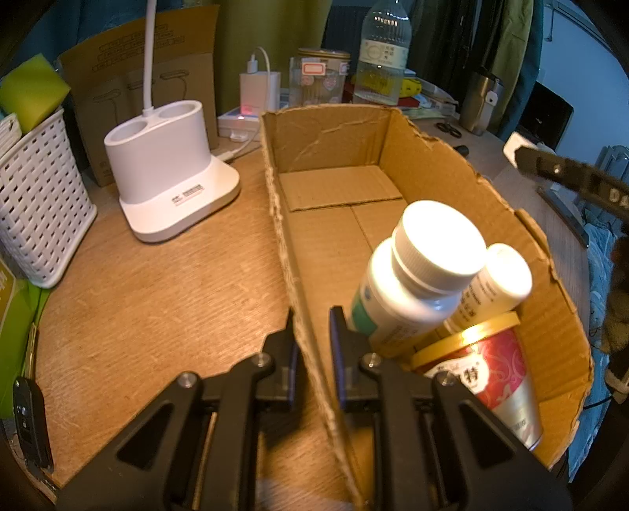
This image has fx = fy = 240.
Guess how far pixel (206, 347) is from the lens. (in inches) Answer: 4.5
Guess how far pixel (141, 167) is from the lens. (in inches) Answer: 5.6
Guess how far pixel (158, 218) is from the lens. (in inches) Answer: 6.0
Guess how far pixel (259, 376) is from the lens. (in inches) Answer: 2.8
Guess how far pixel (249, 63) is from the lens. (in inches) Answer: 8.1
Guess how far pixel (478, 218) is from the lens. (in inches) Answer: 5.0
